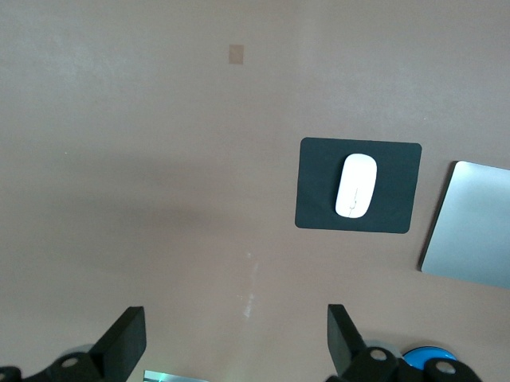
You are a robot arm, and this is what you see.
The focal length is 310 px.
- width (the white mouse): 59 mm
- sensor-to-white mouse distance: 527 mm
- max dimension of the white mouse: 111 mm
